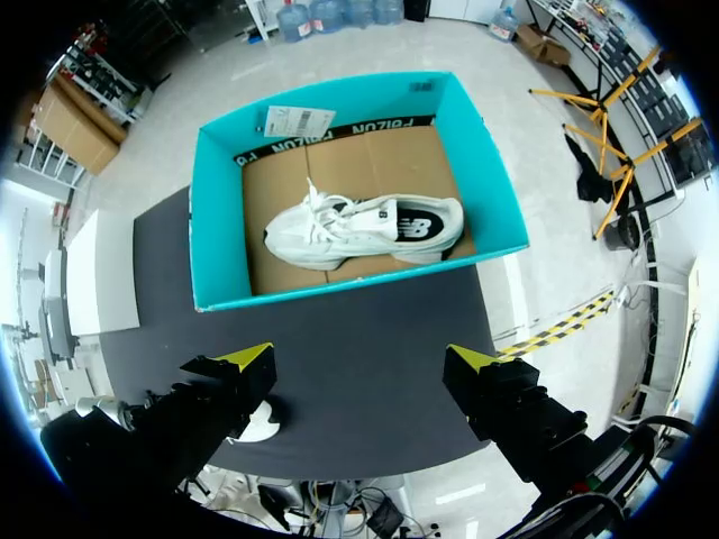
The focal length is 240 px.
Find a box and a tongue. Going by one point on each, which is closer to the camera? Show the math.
Box: at (408, 131), depth: about 39.7 cm
Tongue: at (378, 219), depth: about 27.9 cm
Compare the depths: 27.9 < 39.7
Answer: tongue
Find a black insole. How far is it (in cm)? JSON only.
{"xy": [418, 225], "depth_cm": 33.8}
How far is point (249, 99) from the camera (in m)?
1.334
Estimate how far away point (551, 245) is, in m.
1.099
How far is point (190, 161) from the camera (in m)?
1.318
